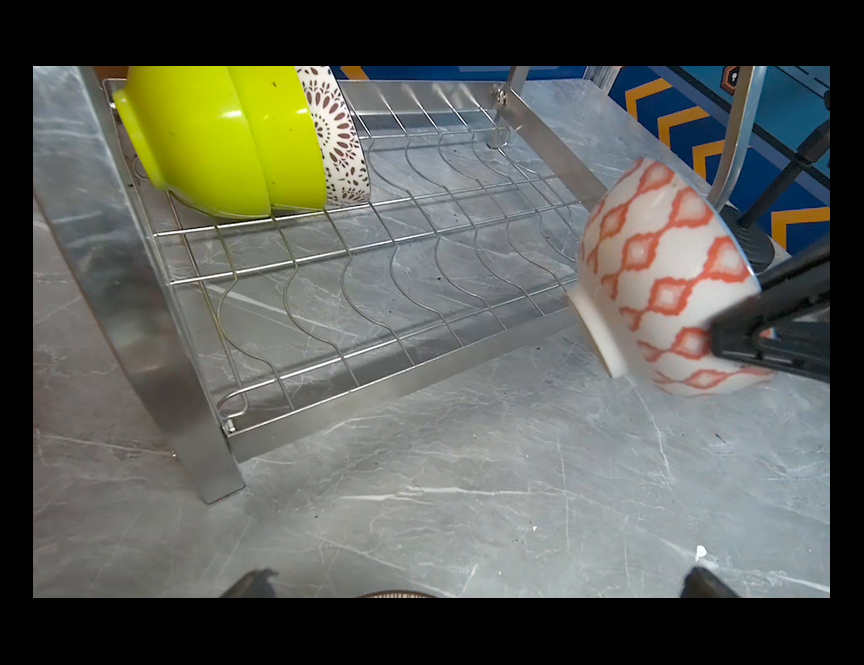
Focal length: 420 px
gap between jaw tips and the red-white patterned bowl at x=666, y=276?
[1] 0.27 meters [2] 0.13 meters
2
